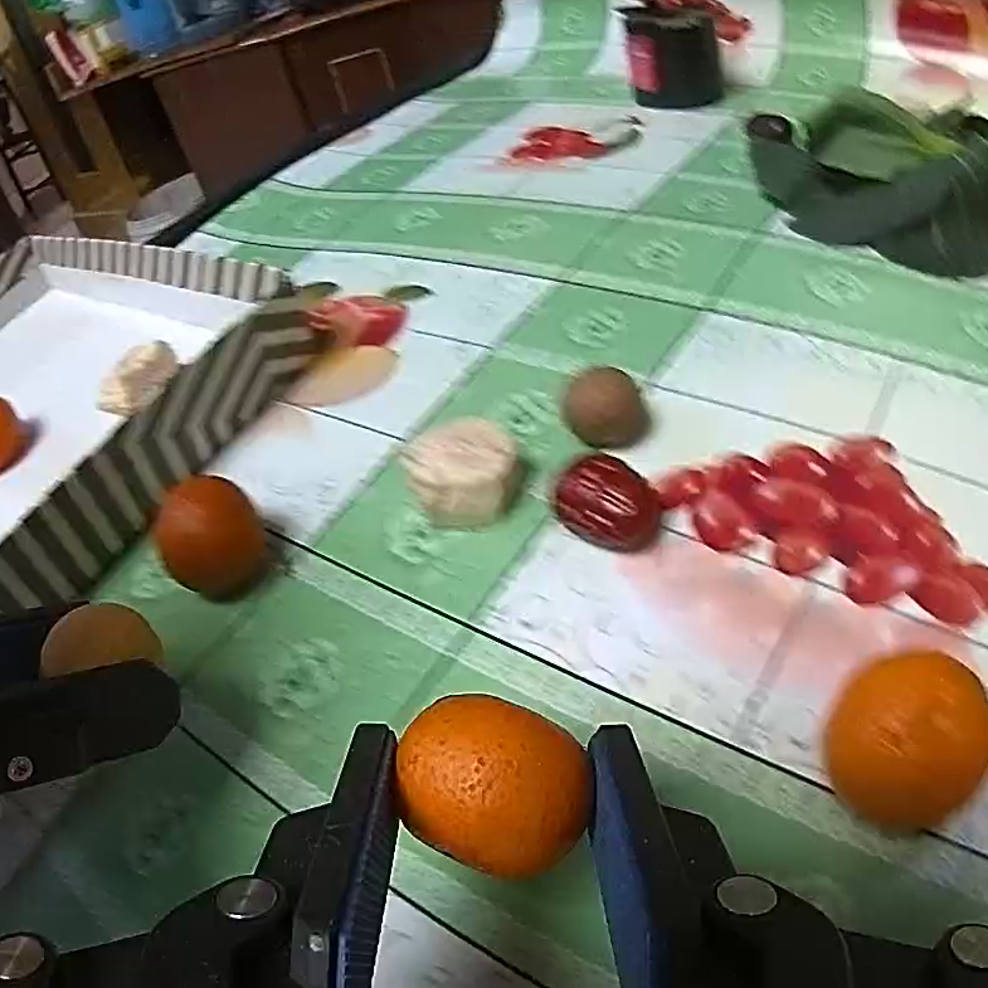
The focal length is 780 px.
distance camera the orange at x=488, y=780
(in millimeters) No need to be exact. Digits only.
105
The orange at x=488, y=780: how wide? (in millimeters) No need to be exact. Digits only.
30
